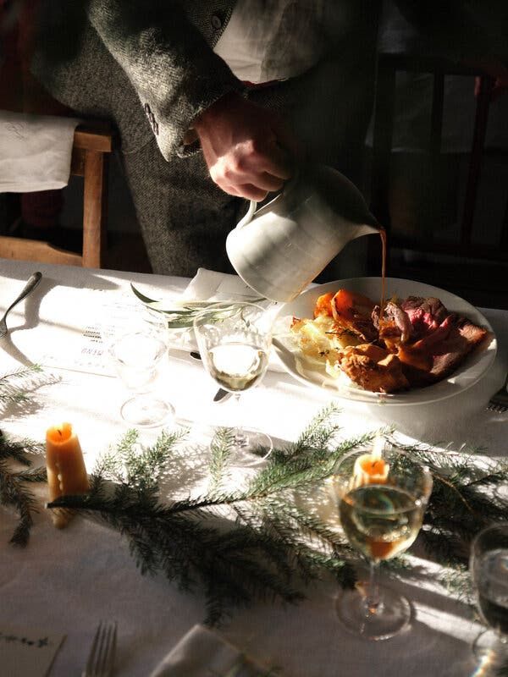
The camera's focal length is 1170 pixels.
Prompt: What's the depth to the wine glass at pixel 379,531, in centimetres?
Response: 109.4 centimetres

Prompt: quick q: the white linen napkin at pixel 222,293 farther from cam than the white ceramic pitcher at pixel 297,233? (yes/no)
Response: Yes

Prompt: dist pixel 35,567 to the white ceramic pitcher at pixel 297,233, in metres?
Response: 0.470 metres

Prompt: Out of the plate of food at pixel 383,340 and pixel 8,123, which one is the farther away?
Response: Pixel 8,123

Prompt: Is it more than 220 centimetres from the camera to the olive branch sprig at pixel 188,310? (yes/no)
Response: No

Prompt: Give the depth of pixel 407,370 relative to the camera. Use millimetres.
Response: 1422 millimetres

